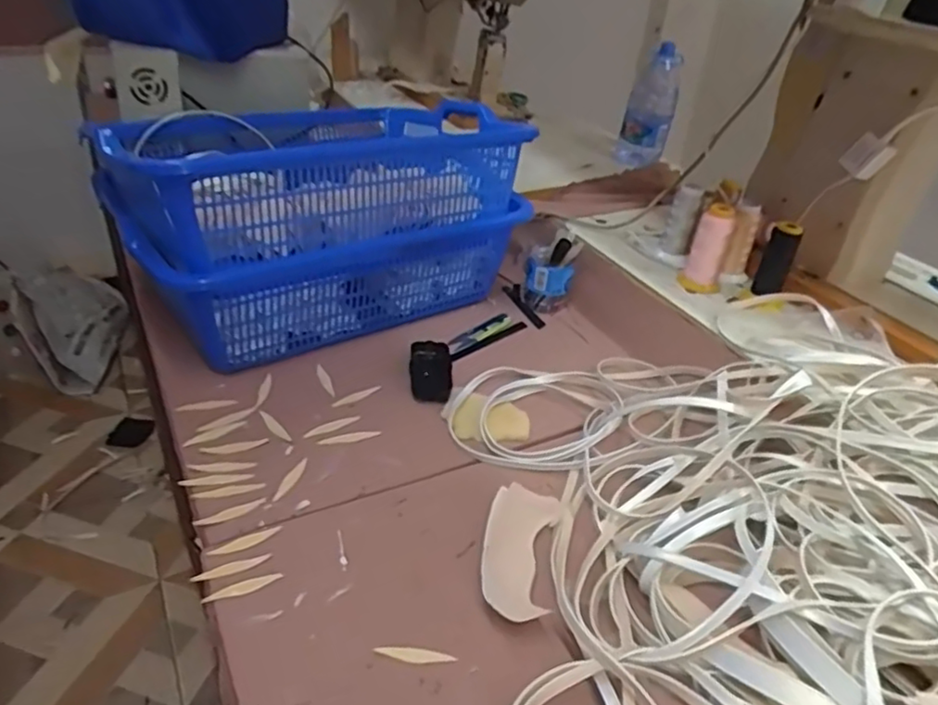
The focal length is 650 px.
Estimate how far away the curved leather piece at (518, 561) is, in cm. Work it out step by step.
Endpoints: (526, 488), (509, 620)
True span ≈ 12.6 cm
Span in the image = √((526 − 509)² + (620 − 488)²) = 133 px
Depth = focal length × true span ÷ span in the image = 650 × 12.6 ÷ 133 = 61.6 cm
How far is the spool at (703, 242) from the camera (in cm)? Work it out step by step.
Endpoints: (719, 202), (694, 293)
True span ≈ 13.5 cm
Span in the image = √((719 − 694)² + (293 − 202)²) = 94 px
Depth = focal length × true span ÷ span in the image = 650 × 13.5 ÷ 94 = 93.4 cm
